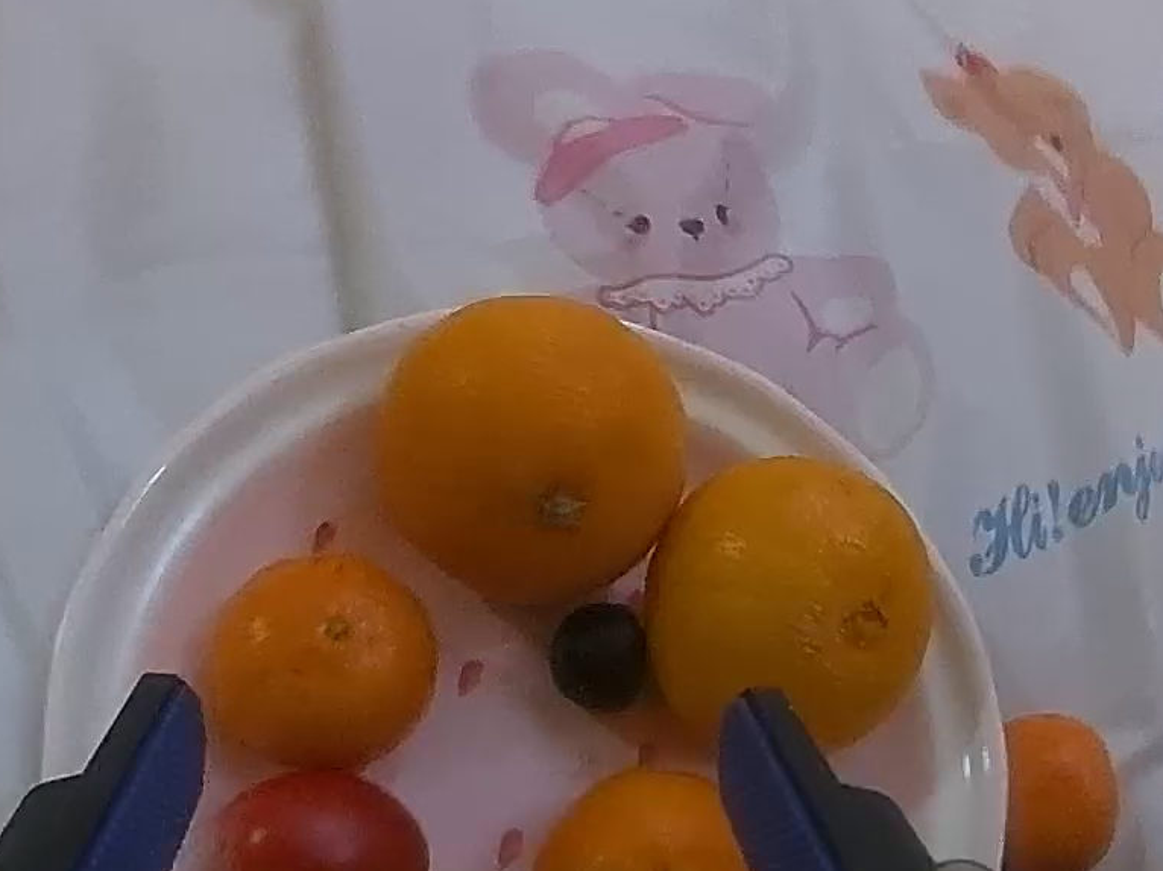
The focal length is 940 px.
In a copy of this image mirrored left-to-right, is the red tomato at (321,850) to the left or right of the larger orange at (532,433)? right
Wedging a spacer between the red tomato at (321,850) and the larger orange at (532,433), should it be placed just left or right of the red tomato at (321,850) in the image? right
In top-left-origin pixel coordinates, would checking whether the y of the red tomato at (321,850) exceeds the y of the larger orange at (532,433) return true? yes
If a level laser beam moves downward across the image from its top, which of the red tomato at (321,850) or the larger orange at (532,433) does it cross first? the larger orange
